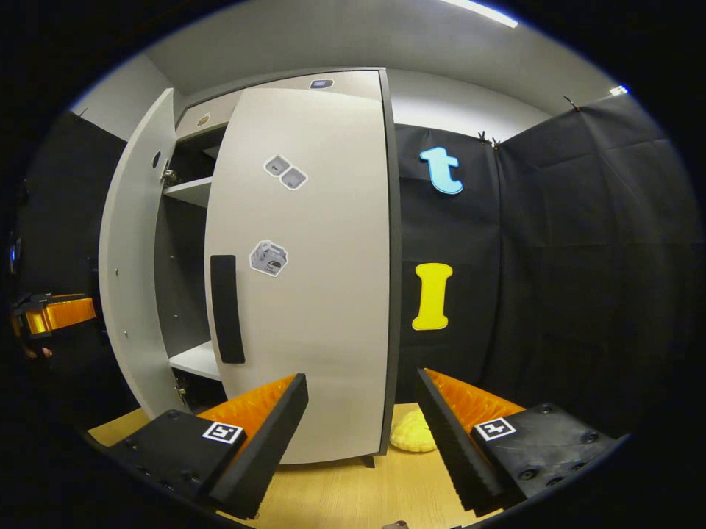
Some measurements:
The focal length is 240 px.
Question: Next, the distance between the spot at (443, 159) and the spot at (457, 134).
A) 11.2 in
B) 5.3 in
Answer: A)

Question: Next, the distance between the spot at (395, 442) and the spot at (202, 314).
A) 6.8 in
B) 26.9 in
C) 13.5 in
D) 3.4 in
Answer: B)

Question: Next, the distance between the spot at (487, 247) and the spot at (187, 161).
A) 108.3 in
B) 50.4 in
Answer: B)

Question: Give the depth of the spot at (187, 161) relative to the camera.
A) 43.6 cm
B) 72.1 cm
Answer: A)

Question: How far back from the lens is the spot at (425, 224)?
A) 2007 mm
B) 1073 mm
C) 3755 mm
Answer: B)

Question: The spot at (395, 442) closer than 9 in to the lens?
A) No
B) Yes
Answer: A)

